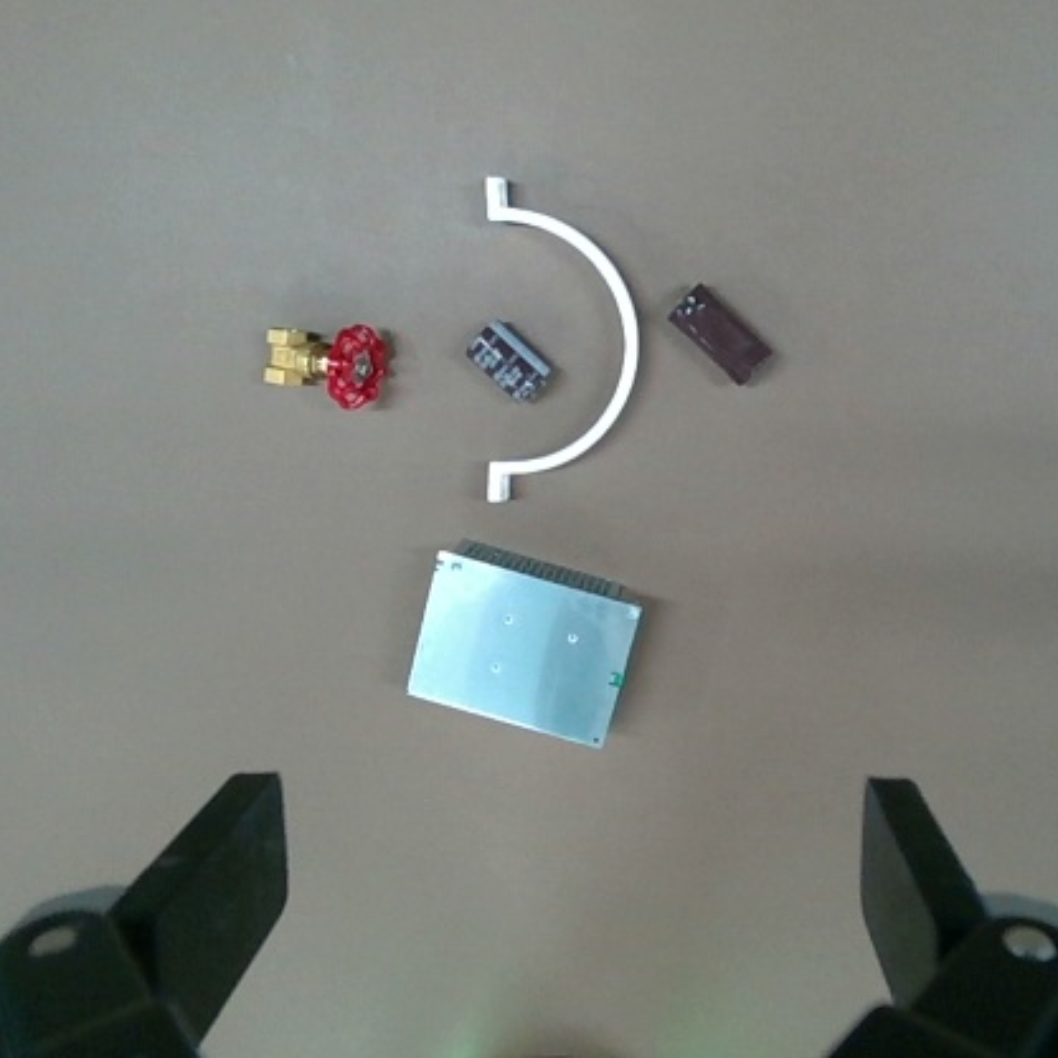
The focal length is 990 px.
Q1. Determine whether the silver box seen at 521,638 is narrower than 10 centimetres.
A1. No

Q2. How much distance separates the camera from the red-handled brass valve seen at 353,361 (cm)? Leave out the unit.
A2. 59.6

Q3. Looking at this photo, what's the depth of the silver box seen at 521,638 (cm)? Leave out the unit.
A3. 61.6

